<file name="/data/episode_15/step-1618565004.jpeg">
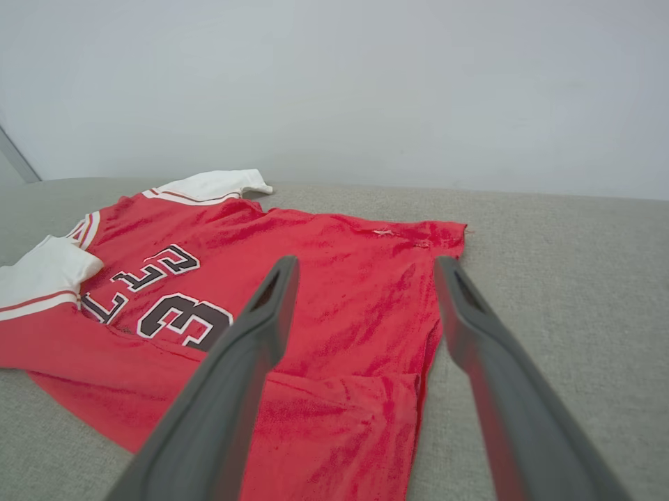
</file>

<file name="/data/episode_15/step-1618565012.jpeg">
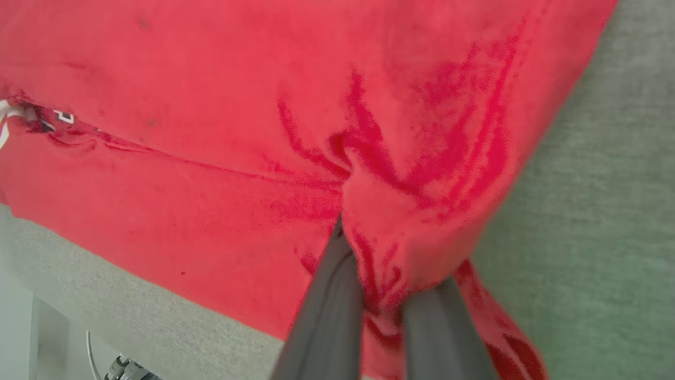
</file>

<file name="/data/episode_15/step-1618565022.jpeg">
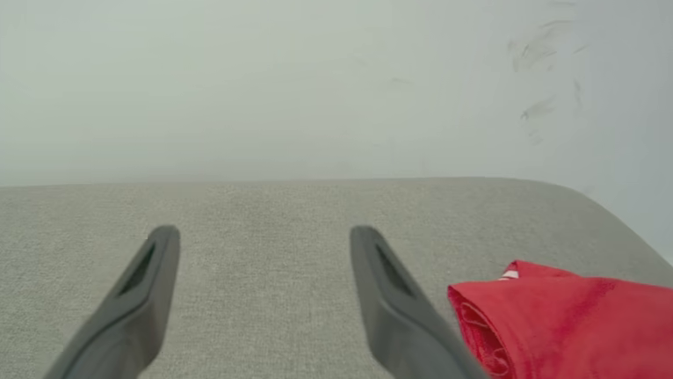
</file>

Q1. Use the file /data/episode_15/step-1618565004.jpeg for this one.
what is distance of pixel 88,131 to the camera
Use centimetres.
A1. approximately 75.7 centimetres

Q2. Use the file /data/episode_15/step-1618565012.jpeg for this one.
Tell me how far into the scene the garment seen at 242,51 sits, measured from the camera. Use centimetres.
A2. approximately 12.4 centimetres

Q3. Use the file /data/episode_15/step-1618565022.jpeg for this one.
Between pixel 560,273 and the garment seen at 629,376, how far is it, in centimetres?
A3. approximately 10.3 centimetres

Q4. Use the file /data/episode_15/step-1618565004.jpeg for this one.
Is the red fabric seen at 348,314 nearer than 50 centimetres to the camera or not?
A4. yes

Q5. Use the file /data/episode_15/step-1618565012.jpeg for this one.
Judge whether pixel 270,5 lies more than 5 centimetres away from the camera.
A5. yes

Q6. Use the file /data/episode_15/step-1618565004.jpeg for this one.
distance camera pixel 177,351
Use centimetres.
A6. approximately 24.6 centimetres

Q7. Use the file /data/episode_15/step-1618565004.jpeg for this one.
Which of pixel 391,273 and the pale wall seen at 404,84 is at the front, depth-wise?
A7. pixel 391,273

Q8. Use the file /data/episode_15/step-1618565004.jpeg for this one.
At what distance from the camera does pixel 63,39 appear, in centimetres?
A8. approximately 62.3 centimetres

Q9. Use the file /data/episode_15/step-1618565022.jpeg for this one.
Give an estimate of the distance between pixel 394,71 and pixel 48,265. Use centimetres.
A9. approximately 51.6 centimetres

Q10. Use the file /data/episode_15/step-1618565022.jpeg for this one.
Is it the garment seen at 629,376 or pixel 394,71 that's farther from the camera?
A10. pixel 394,71

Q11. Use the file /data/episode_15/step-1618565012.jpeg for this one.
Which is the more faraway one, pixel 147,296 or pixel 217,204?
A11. pixel 147,296

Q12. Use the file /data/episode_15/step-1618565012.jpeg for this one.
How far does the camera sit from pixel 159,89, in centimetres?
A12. approximately 15.2 centimetres

